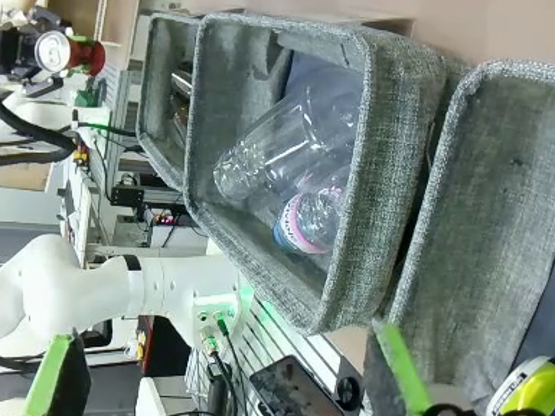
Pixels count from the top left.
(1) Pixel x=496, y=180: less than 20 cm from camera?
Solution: no
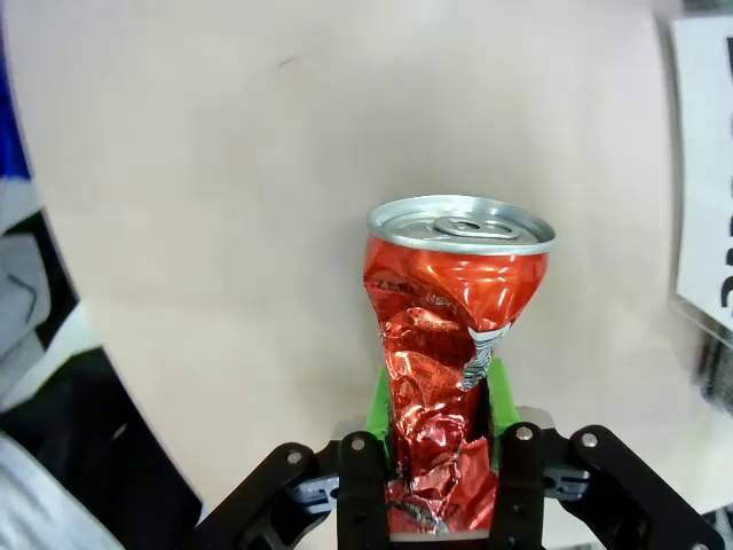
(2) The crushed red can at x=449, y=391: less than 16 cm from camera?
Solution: yes
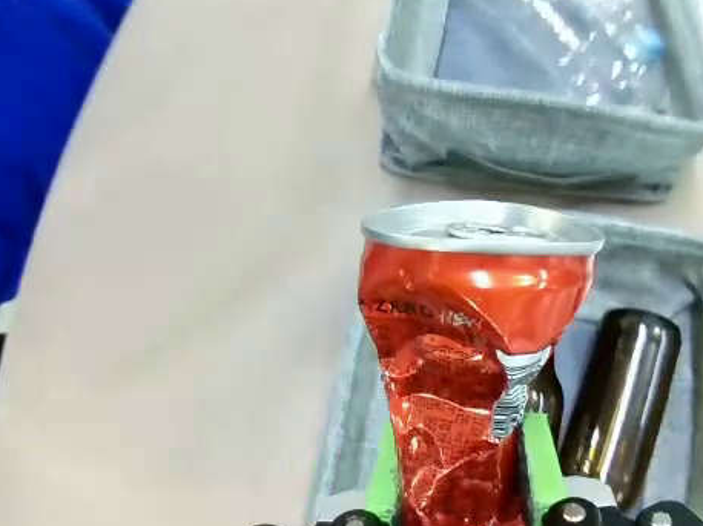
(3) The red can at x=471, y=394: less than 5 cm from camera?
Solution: no
